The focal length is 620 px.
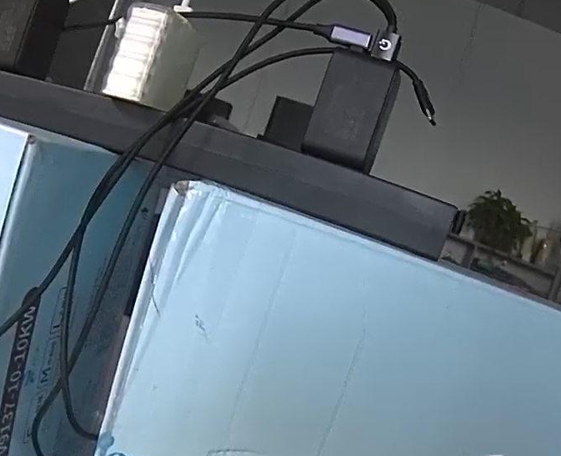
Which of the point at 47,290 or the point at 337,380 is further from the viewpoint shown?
the point at 47,290

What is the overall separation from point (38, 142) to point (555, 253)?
12.159 feet

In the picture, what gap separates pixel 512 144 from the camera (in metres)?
3.71

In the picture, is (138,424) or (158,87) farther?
(158,87)

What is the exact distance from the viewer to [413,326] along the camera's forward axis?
0.869 ft

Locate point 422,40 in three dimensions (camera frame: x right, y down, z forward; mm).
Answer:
(898, -1217, 3811)

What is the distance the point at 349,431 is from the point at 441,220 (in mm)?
114

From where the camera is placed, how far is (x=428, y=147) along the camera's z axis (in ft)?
12.45

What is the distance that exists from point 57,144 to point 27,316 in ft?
0.30

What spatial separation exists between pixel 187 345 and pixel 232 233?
51 mm

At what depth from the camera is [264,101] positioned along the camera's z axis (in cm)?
396.9

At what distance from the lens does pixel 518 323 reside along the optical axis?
267 millimetres

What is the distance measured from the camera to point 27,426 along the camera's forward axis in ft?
1.11

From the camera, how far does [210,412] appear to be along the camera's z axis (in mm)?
263

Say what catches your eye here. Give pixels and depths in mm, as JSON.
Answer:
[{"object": "light blue carton", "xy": [403, 407], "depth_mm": 267}]

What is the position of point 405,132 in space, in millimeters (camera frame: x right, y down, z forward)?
(774, -602, 3817)

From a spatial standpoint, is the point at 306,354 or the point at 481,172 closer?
the point at 306,354

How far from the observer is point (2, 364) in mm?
296
